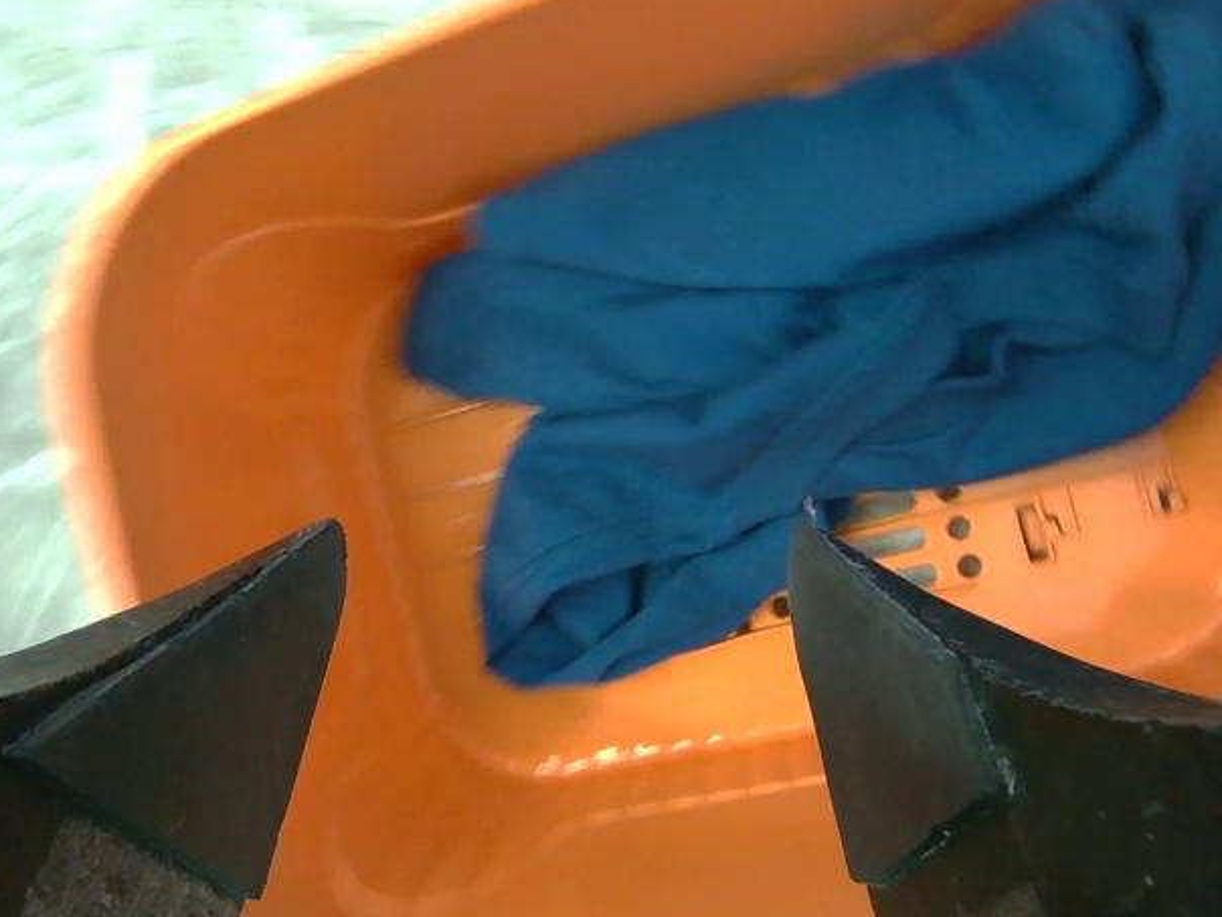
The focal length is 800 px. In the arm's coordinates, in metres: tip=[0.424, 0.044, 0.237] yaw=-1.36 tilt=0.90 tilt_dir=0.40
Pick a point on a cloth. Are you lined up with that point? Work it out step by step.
Cloth: pixel (935, 274)
Spot straight below the gripper: (677, 492)
Offset right in the picture: about 0.087 m
Offset up in the picture: about 0.073 m
Picture right, in the arm's axes = (cos(yaw), sin(yaw)) = (cos(-1.36), sin(-1.36)) = (0.209, -0.978)
Picture up, in the arm's axes = (-sin(yaw), cos(yaw)) = (0.978, 0.209)
Move = offset right * picture right + offset up * picture up = 0.087 * (0.209, -0.978) + 0.073 * (0.978, 0.209) = (0.090, -0.070) m
Target = tip + move = (0.424, 0.044) + (0.090, -0.070) = (0.514, -0.026) m
Length of the move = sqrt(0.090^2 + (-0.070)^2) = 0.114 m
Lined up (within 0.02 m)? 0.114 >= 0.02, so no
